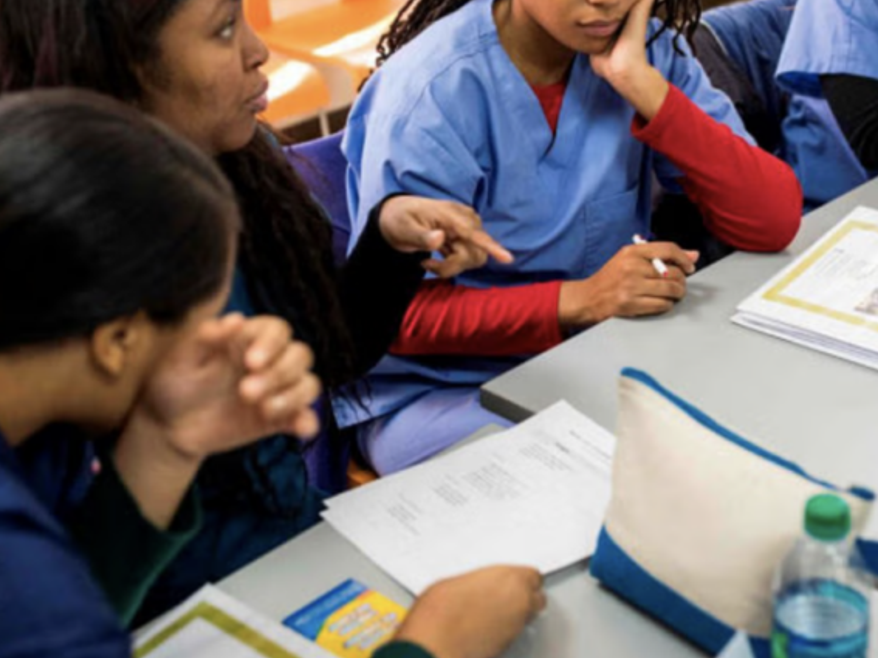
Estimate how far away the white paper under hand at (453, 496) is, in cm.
131.8
